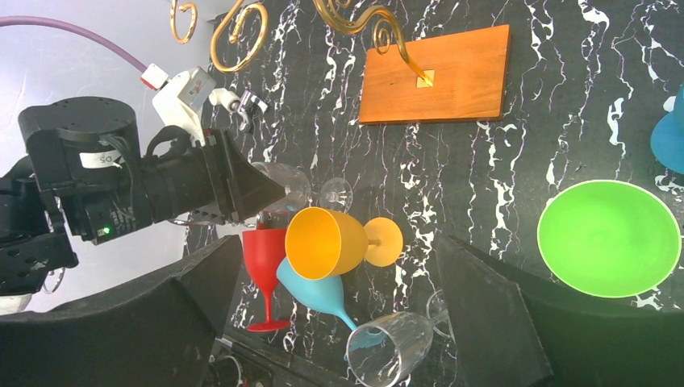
Q: Which side of the fingers is the wooden block at [466, 56] on, and how far over?
[a] left: 179mm [b] right: 179mm
A: [b] right: 179mm
Q: Estimate depth: the wooden block at [466, 56].
[a] 467mm [b] 710mm [c] 1080mm
A: [a] 467mm
